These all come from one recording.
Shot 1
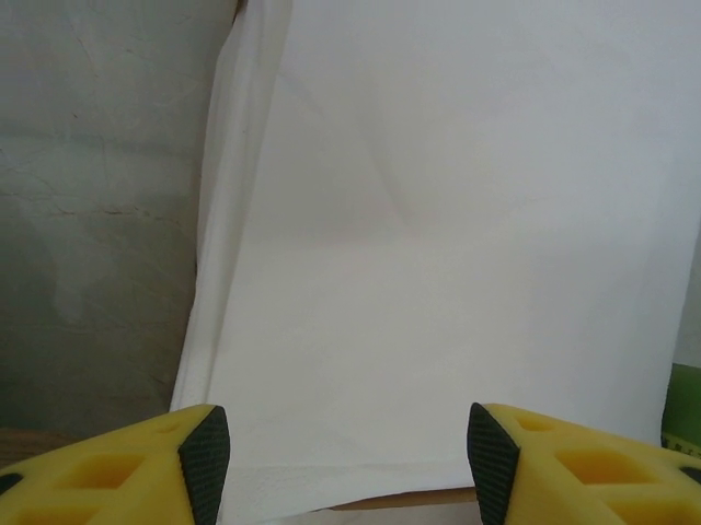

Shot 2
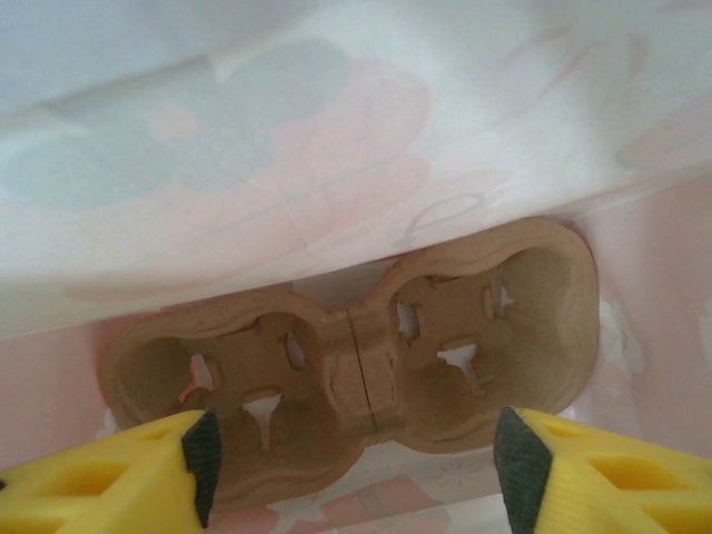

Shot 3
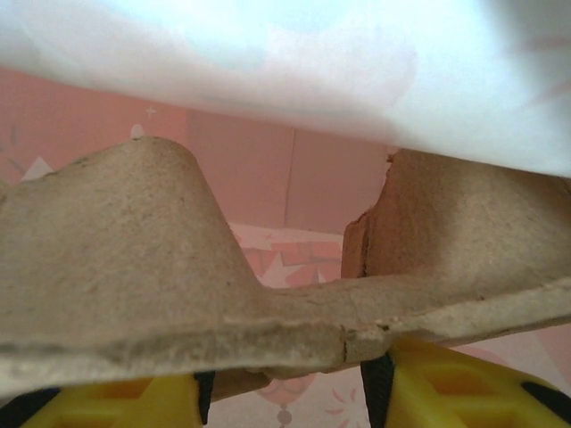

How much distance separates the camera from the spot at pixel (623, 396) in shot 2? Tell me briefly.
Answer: It's 24.8 centimeters away.
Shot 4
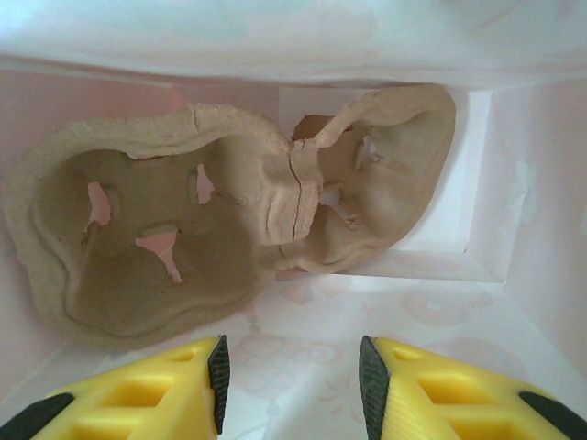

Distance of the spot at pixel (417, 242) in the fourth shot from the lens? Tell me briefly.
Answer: The depth is 27.4 centimeters.
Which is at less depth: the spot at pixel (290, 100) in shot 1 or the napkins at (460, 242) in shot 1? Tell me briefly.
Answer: Going with the spot at pixel (290, 100) in shot 1.
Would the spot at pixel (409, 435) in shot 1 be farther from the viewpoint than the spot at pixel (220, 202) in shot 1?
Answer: Yes
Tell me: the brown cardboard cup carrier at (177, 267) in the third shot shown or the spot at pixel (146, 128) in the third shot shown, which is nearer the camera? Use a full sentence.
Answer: I'd say the brown cardboard cup carrier at (177, 267) in the third shot shown.
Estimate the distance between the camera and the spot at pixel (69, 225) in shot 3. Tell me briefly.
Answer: 7.0 centimeters from the camera.
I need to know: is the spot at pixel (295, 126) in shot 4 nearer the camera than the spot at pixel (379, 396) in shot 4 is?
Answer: No
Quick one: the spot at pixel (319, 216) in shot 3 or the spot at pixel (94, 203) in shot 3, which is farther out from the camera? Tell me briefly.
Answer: It would be the spot at pixel (319, 216) in shot 3.
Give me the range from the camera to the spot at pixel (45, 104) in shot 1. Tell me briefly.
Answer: It's roughly 14.2 centimeters from the lens.
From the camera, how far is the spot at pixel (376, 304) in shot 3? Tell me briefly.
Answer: I'd estimate 7.6 centimeters.
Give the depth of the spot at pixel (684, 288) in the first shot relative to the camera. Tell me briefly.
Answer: I'd estimate 18.7 centimeters.
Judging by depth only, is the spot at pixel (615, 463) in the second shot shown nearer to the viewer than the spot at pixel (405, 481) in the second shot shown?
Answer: Yes
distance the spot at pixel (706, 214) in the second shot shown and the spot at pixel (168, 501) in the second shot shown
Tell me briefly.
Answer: 29.1 centimeters or so.
